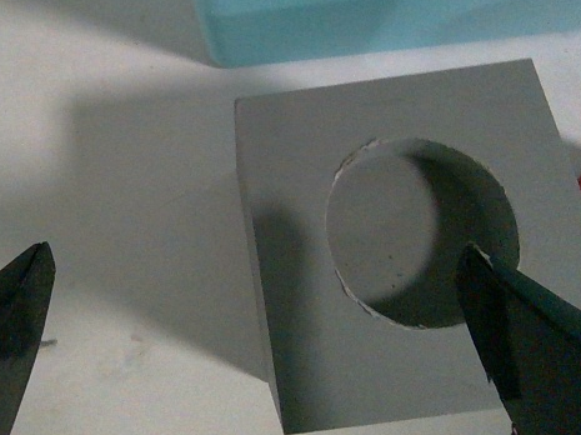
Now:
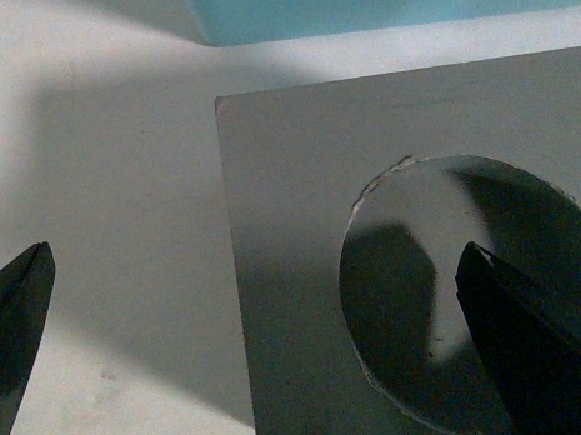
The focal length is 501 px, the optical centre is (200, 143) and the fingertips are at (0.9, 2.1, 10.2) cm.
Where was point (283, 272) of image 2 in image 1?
[287, 225]
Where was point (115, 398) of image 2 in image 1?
[141, 356]
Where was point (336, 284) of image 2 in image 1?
[325, 233]
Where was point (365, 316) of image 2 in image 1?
[346, 259]
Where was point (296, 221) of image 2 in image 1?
[294, 186]
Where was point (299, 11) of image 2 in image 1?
[292, 40]
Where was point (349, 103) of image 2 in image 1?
[331, 101]
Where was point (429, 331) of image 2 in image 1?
[391, 269]
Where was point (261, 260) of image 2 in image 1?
[270, 217]
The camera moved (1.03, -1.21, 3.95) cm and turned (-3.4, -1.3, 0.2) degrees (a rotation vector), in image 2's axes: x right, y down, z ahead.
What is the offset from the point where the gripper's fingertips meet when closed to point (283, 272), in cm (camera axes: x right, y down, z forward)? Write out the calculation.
In image 1: (287, 225)
Lens distortion: small
With the camera's turn undone = (287, 225) rotated by (3.4, 1.3, -0.2) degrees = (298, 195)
Parallax in y = 195 - 272 = -77 px
Pixels from centre = 195 - 143 = 52 px
Depth = (focal length · move down - pixels from centre · move ahead) / parallax = (501 · (-1.21) - 52 · 3.95) / (-77) = (-606.21 - 205.4) / (-77) = -811.61 / (-77) = 10.5 cm
Right of the camera = (x - centre x) · depth / focal length = (283 - 200) · 10.5 / 501 = 1.7 cm
Down from the camera = (y - centre y) · depth / focal length = (272 - 143) · 10.5 / 501 = 2.7 cm
From the fingertips = (right, down, depth) - fingertips = (1.7, 2.7, 10.5) - (0.9, 2.1, 10.2) = (0.8, 0.6, 0.3) cm
Is that point where the fingertips would close? yes
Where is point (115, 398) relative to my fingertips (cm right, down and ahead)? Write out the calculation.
In image 1: (141, 356)
Lens distortion: small
With the camera's turn undone = (141, 356) rotated by (3.4, 1.3, -0.2) degrees = (154, 321)
Parallax in y = 321 - 398 = -77 px
Pixels from centre = 321 - 143 = 178 px
Depth = (focal length · move down - pixels from centre · move ahead) / parallax = (501 · (-1.21) - 178 · 3.95) / (-77) = (-606.21 - 703.1) / (-77) = -1309.31 / (-77) = 17.0 cm
Right of the camera = (x - centre x) · depth / focal length = (115 - 200) · 17.0 / 501 = -2.9 cm
Down from the camera = (y - centre y) · depth / focal length = (398 - 143) · 17.0 / 501 = 8.7 cm
From the fingertips = (right, down, depth) - fingertips = (-2.9, 8.7, 17.0) - (0.9, 2.1, 10.2) = (-3.8, 6.6, 6.8) cm
Is that point where the fingertips would close? no
